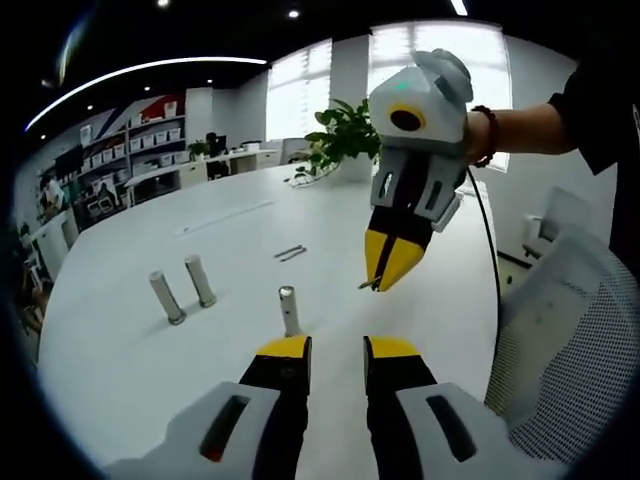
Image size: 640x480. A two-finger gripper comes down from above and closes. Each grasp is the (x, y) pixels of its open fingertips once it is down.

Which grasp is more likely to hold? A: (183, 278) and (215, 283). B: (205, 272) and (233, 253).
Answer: A

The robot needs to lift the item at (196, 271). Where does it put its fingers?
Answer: [[184, 286], [214, 275]]

